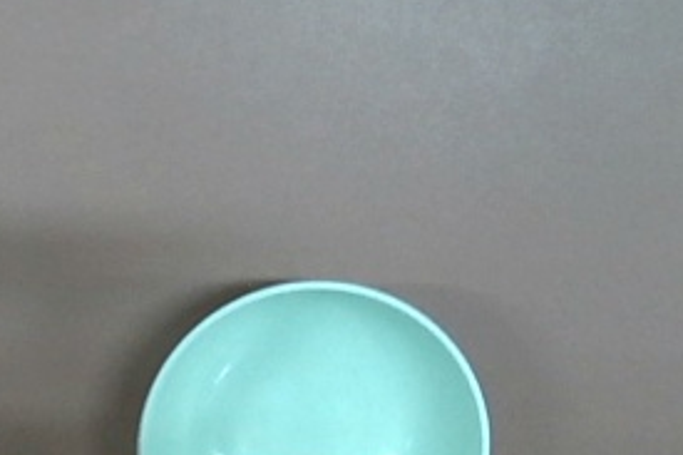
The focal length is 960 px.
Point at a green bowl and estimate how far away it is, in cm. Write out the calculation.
Location: (311, 433)
Edges: (140, 448), (488, 448)
Size in the image = 488 - 140 = 348 px
Real size ≈ 13.8 cm
Depth = focal length × real size / size in the image = 960 × 13.8 / 348 = 38.1 cm
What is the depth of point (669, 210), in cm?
39.7
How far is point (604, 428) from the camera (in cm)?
41.9
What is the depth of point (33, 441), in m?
0.424
